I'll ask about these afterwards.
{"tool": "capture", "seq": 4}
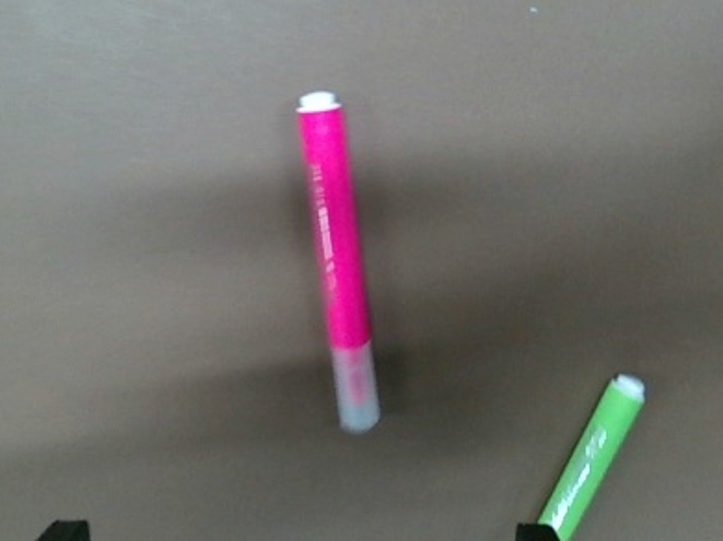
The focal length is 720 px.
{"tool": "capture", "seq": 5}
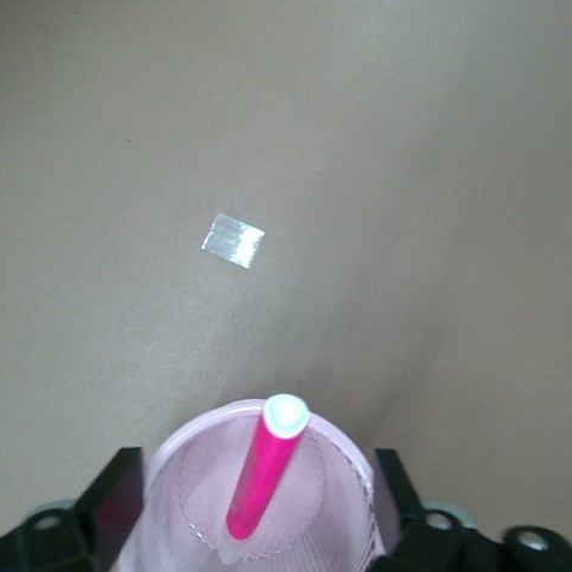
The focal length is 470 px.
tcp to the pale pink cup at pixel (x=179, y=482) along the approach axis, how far ~1.7in
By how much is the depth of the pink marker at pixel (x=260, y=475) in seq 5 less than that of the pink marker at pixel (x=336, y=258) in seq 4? 5.0in
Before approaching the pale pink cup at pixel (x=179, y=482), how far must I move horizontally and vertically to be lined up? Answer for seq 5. left 1.5in; down 1.1in
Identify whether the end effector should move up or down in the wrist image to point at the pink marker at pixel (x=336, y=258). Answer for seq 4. up
